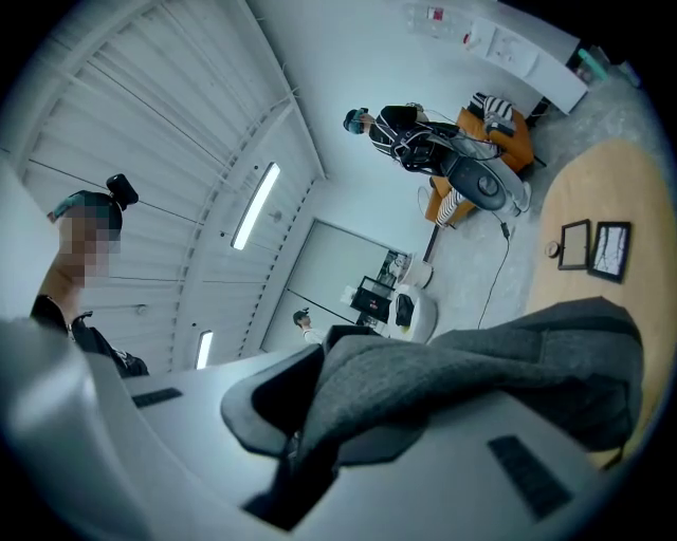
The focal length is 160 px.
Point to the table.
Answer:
(592, 201)

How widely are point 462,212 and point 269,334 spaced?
4.099 meters

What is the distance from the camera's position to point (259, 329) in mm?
3162

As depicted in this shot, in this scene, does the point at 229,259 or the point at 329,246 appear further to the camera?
the point at 329,246

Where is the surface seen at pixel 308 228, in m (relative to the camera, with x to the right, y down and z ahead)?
(-0.478, -0.812, 3.181)

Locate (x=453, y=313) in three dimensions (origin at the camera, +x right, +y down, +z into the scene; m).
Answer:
(1.201, 0.444, 1.327)

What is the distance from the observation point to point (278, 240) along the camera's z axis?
2.951 metres

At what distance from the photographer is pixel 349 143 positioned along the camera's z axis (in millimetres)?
2013

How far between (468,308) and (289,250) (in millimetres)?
2989

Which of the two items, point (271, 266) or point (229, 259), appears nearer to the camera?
point (229, 259)

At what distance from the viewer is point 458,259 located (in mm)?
1636

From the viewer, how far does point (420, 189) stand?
2.277 meters

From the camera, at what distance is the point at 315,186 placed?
10.538ft

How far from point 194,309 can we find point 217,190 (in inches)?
54.16

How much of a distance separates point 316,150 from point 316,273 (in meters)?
2.337

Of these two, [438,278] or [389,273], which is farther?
[389,273]

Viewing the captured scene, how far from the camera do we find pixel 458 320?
1.191 metres

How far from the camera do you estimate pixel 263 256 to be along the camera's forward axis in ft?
8.912
